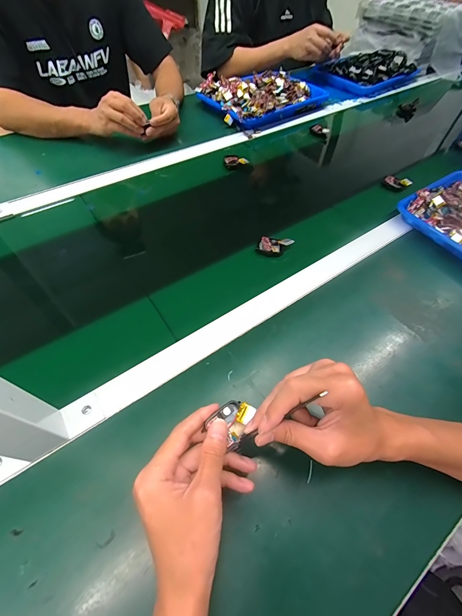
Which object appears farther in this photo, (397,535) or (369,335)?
(369,335)

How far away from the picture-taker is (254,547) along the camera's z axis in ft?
0.879

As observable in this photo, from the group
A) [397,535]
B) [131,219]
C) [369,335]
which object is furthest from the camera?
[131,219]

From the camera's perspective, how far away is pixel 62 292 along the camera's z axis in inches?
39.93

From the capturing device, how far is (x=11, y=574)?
0.818ft

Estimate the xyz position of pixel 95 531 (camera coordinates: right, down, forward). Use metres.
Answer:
(-0.130, 0.214, 0.269)

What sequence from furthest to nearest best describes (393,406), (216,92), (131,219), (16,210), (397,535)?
(131,219), (216,92), (16,210), (393,406), (397,535)

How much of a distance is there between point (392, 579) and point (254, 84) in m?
1.096

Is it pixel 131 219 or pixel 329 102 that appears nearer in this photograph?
pixel 329 102

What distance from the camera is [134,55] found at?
0.809 metres

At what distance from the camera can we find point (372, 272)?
477 millimetres

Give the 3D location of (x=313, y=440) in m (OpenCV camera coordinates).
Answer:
(0.071, 0.115, 0.244)

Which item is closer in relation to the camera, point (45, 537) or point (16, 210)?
point (45, 537)

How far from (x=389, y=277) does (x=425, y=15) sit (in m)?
1.085

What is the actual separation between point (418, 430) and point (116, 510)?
30.5 cm

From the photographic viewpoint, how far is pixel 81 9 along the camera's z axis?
68.7cm

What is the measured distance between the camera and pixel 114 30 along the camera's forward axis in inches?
29.22

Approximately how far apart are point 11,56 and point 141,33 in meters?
0.339

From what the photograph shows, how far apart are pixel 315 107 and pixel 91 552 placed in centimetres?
106.4

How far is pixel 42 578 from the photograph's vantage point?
9.84 inches

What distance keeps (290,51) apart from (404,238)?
74.7cm

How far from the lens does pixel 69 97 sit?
78.5 cm

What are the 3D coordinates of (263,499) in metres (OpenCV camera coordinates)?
(0.033, 0.198, 0.290)
